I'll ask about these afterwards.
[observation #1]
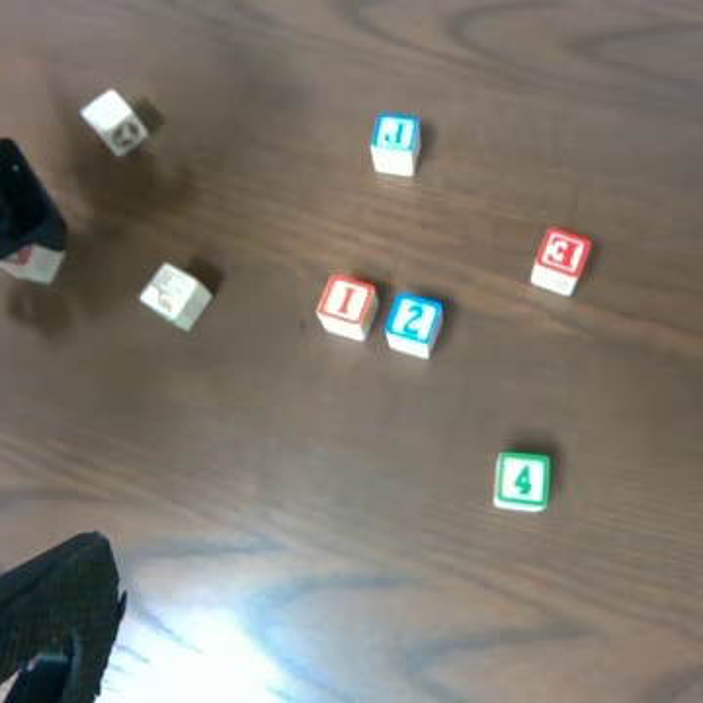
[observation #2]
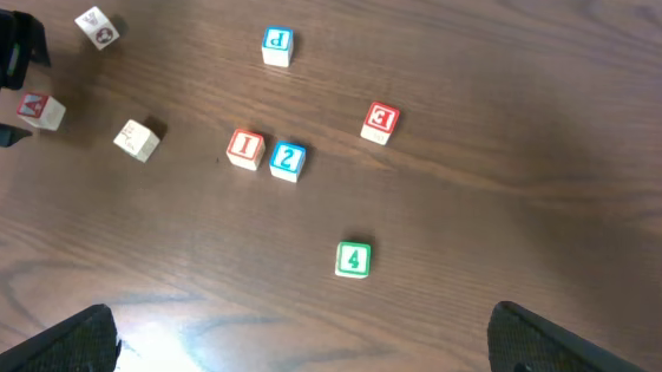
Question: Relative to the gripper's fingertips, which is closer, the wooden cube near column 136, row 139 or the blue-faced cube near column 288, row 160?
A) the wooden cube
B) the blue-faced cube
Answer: B

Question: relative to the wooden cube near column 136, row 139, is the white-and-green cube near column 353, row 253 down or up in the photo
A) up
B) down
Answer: B

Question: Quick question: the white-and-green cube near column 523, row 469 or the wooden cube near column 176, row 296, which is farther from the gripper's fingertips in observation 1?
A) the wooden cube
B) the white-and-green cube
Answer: A

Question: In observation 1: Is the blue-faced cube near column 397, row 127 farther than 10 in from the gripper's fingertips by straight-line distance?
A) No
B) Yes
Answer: B

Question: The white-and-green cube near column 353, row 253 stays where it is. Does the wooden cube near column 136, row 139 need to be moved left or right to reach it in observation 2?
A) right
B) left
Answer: A

